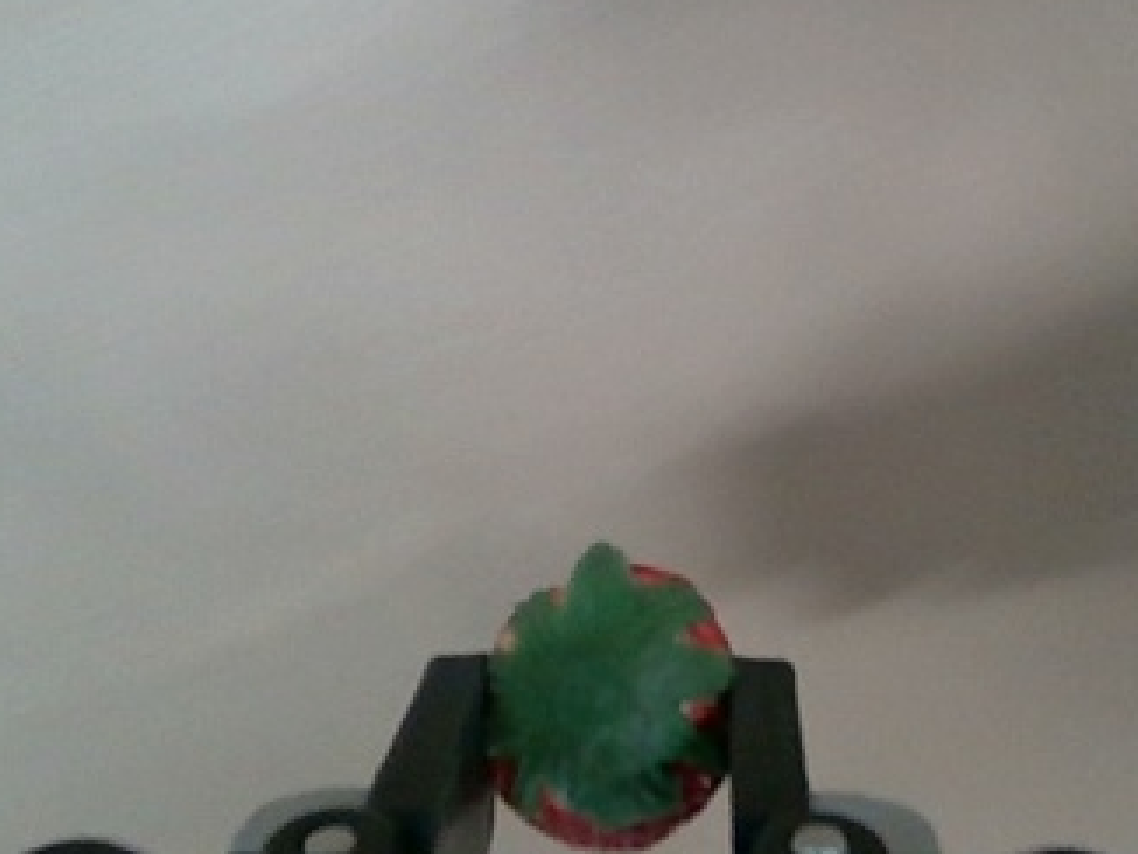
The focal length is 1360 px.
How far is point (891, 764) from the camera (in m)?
0.22
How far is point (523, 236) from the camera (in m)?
0.20
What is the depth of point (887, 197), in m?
0.20
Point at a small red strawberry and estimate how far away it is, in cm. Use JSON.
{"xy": [607, 670], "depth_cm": 14.3}
